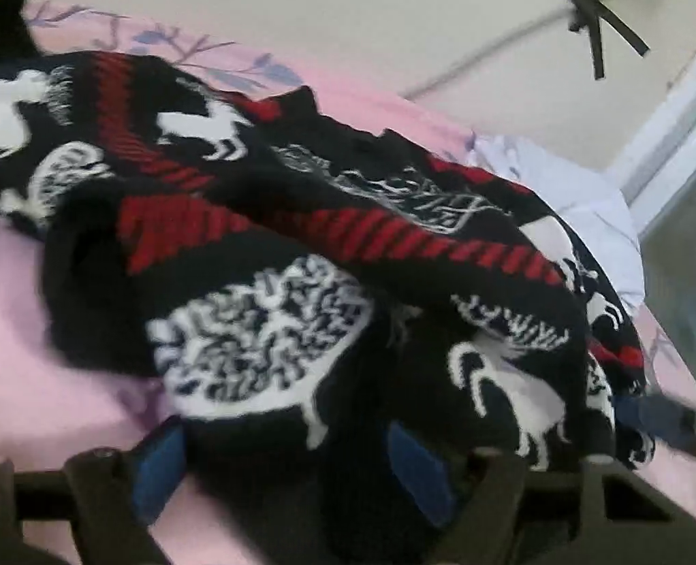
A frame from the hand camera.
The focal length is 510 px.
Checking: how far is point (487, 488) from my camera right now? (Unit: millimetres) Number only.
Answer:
84
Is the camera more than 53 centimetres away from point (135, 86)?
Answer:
No
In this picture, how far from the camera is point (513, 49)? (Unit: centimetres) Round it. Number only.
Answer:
51
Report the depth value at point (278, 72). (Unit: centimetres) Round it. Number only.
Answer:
45
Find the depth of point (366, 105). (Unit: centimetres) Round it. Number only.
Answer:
49
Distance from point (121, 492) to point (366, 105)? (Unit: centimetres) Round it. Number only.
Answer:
47
